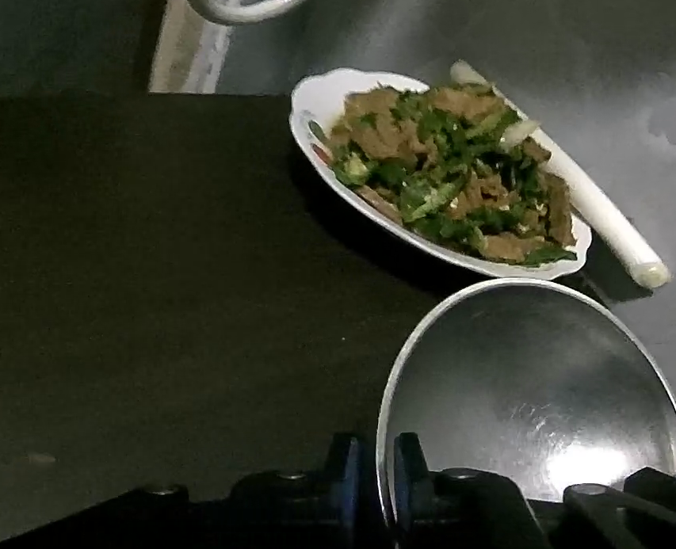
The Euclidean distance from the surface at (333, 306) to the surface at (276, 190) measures 3.2 inches.
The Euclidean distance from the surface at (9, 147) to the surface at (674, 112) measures 14.9 inches.
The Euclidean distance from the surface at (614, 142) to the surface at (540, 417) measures 9.3 inches.
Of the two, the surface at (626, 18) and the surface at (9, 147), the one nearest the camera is the surface at (9, 147).
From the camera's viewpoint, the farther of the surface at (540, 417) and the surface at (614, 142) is the surface at (614, 142).
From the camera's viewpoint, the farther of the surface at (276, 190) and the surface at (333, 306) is the surface at (276, 190).
